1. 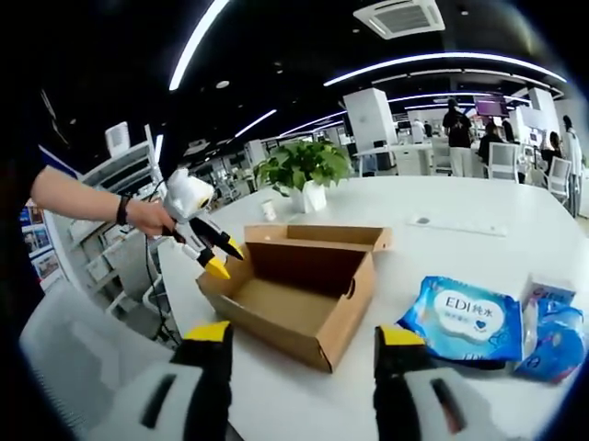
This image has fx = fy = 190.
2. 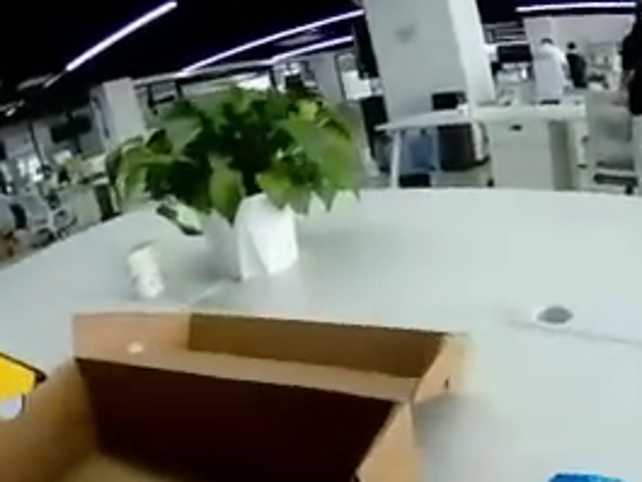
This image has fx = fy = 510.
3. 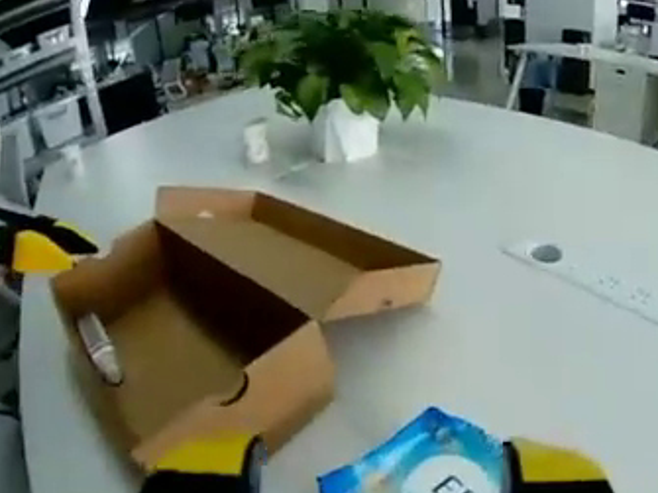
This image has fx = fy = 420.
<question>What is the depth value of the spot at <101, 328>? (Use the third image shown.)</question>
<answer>0.39 meters</answer>
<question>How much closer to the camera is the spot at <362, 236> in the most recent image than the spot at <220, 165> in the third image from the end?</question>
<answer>5.02 meters</answer>
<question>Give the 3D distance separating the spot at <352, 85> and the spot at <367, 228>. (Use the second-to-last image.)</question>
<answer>5.70 meters</answer>
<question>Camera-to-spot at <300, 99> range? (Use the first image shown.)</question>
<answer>4.30 meters</answer>
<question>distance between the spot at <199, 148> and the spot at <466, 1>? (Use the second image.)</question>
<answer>5.61 meters</answer>
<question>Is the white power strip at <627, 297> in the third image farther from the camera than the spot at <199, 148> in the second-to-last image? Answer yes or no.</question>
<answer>no</answer>
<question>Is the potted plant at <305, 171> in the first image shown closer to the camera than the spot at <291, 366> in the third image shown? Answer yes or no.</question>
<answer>no</answer>
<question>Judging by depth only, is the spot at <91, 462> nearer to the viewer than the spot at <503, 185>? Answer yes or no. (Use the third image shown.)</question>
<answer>yes</answer>
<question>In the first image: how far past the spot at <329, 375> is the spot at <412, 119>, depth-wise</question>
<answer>4.54 meters</answer>
